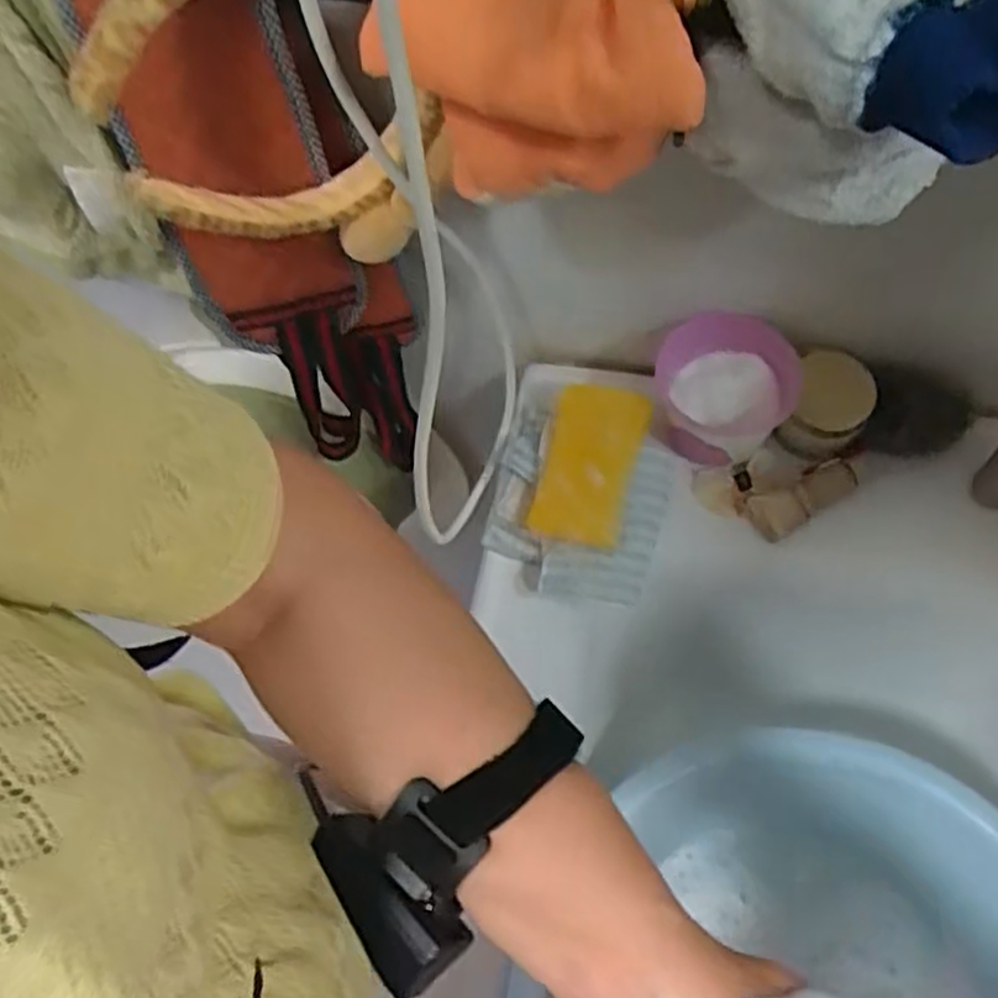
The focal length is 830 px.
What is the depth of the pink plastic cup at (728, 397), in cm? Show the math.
Edges: (727, 312), (727, 464)
True size ≈ 10.1 cm
Size in pixels = 464 − 312 = 152 px
Distance from the camera = focal length × true size / size in pixels = 830 × 10.1 / 152 = 55.2 cm
